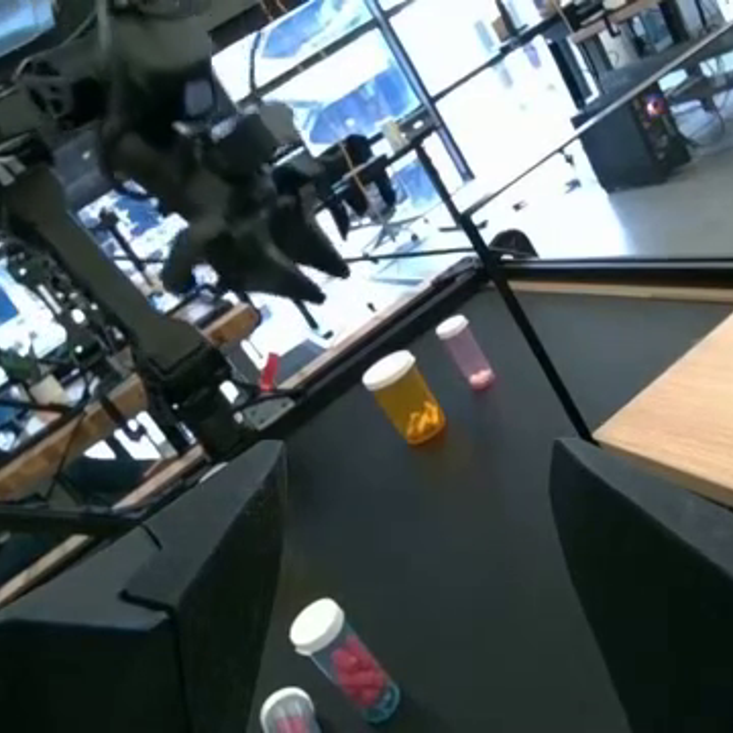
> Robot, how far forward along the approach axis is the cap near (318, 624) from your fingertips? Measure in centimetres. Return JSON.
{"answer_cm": 15.2}
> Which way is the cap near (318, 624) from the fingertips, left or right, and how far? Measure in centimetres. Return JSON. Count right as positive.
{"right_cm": -3.5}
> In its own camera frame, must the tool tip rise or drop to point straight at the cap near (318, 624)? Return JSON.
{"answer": "down"}
